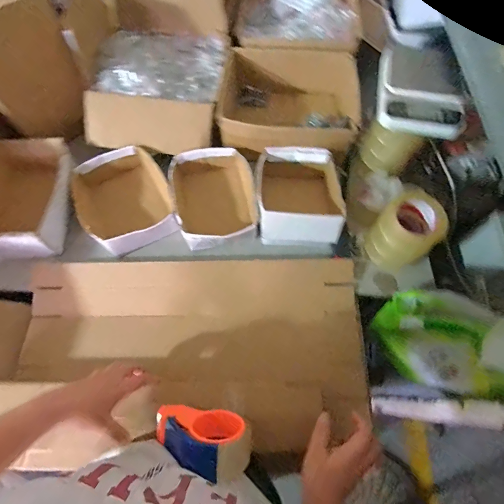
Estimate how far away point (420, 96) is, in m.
0.57
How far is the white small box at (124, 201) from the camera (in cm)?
71.0
